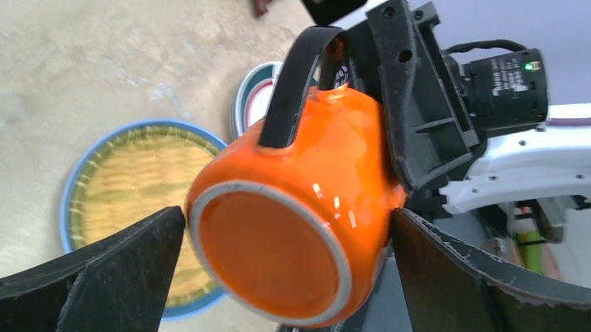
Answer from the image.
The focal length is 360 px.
- From the wrist camera, does the yellow woven plate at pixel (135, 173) show up left or right of the gripper? Answer in a sentence.
- Relative to the end effector, the yellow woven plate falls on the left.
- Depth of the yellow woven plate from the viewer? Answer in a sentence.
- In this image, the depth of the yellow woven plate is roughly 13.7 inches.
- What left-right shift would put the TCP in line with the mug? Answer in a sentence.
- The arm's lateral step to align the jaws with the mug is 0.2 inches right.
